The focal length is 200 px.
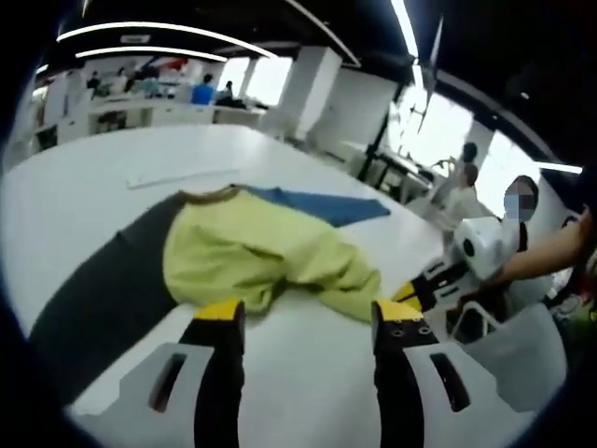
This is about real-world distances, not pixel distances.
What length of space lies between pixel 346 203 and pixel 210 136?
1.957 feet

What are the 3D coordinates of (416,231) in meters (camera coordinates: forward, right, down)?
(0.536, 0.335, 0.035)

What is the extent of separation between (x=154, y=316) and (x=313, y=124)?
4476mm

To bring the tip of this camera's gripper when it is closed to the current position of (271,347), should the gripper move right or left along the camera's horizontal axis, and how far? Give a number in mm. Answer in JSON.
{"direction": "left", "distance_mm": 30}

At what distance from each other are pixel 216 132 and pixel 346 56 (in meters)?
4.35

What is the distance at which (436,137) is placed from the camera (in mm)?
3183

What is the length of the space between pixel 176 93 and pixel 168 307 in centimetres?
293.6

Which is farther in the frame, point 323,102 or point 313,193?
point 323,102

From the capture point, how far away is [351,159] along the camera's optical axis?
216.0 centimetres

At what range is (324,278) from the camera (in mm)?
221

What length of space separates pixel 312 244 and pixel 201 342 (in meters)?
0.19

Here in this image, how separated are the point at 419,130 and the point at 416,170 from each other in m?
1.11

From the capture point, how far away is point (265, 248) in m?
0.20

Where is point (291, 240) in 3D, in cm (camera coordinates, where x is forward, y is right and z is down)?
(23.7, -1.8, 2.5)

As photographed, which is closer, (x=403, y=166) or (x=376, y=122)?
(x=403, y=166)

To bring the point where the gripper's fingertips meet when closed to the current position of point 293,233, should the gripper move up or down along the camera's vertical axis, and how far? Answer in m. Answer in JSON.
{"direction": "up", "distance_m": 0.031}

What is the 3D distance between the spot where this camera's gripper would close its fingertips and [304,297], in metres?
0.11

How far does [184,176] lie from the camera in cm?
38.0

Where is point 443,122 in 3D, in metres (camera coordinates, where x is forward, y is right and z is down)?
(3.019, 2.858, -2.013)

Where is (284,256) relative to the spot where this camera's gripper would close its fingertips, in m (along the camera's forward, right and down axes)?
(0.075, -0.019, -0.013)

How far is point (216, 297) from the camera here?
170 millimetres

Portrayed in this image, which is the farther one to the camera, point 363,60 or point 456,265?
point 363,60

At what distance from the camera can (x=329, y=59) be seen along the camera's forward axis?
312.6 cm

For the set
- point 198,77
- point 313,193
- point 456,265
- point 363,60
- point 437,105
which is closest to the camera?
point 456,265

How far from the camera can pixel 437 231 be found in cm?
61.7

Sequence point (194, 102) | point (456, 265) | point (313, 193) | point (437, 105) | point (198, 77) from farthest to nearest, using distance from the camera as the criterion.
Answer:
1. point (198, 77)
2. point (437, 105)
3. point (194, 102)
4. point (313, 193)
5. point (456, 265)

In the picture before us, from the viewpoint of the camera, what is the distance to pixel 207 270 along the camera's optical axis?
185 mm
